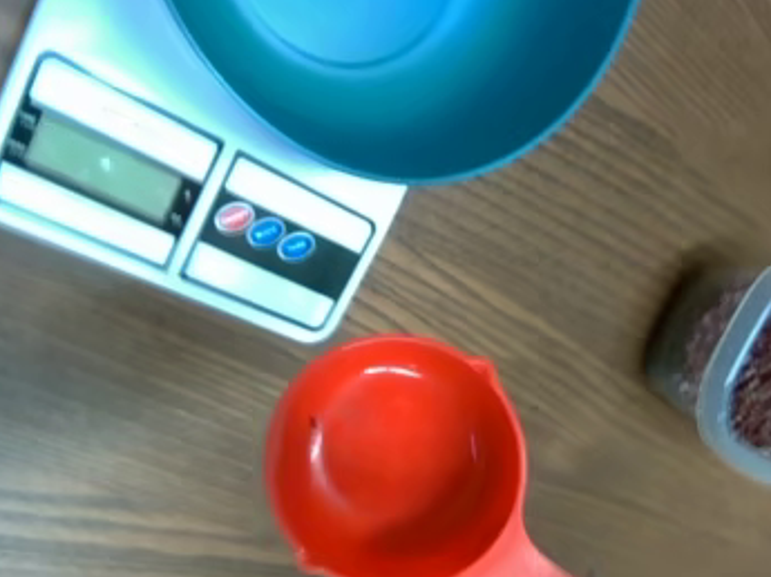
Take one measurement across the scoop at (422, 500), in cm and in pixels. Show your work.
Real size ≈ 6.1 cm
Edge pixels: (298, 560), (524, 452)
Size in pixels = √((524 − 298)² + (560 − 452)²) = 250 px
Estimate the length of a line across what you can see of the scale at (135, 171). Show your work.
Real size ≈ 15.1 cm
Edge pixels: (9, 76), (386, 228)
Size in pixels = √((386 − 9)² + (228 − 76)²) = 406 px
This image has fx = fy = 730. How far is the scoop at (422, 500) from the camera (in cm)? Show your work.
Distance = focal length × real size / size in pixels = 730 × 6.1 / 250 = 17.8 cm
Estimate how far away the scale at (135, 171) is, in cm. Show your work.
Distance = focal length × real size / size in pixels = 730 × 15.1 / 406 = 27.2 cm
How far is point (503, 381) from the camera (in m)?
0.400
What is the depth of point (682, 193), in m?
0.415
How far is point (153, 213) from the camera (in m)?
0.279
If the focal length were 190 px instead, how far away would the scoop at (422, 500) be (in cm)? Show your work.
Distance = focal length × real size / size in pixels = 190 × 6.1 / 250 = 4.6 cm
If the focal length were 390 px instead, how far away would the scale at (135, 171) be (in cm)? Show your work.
Distance = focal length × real size / size in pixels = 390 × 15.1 / 406 = 14.5 cm
